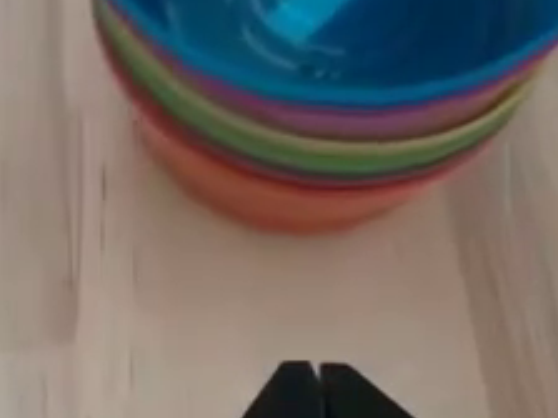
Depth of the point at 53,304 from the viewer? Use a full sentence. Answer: The range from the camera to the point at 53,304 is 21.6cm.
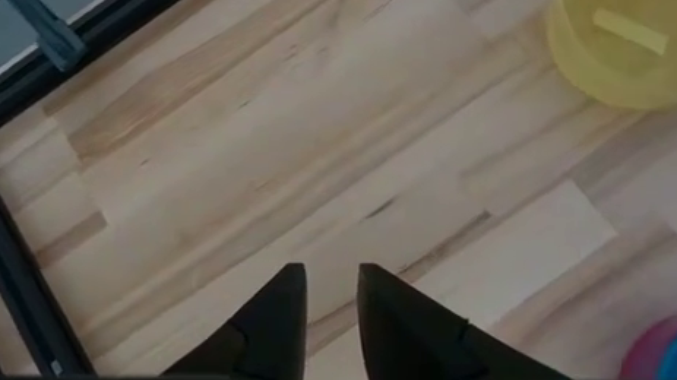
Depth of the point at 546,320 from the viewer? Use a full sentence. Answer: The range from the camera to the point at 546,320 is 28.2cm.
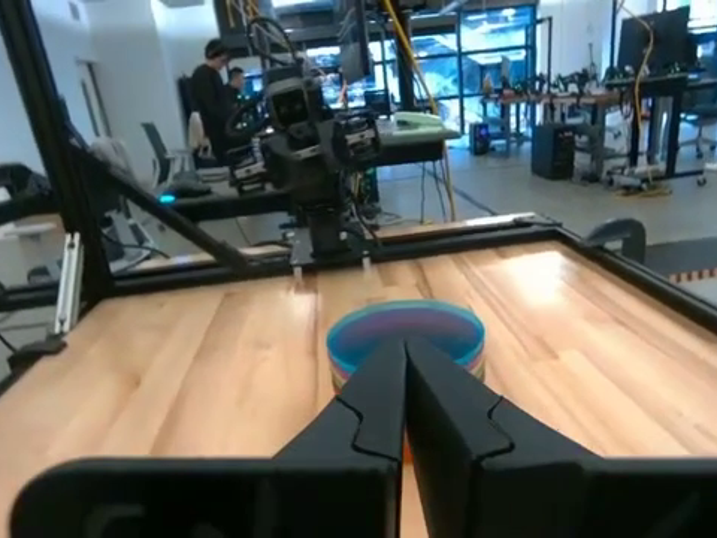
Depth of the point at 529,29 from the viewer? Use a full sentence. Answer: The range from the camera to the point at 529,29 is 484.2cm.
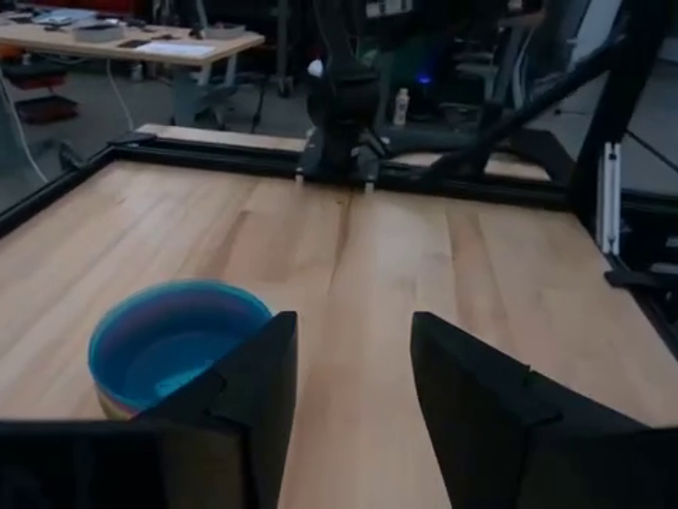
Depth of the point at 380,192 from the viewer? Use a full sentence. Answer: The range from the camera to the point at 380,192 is 72.1cm.
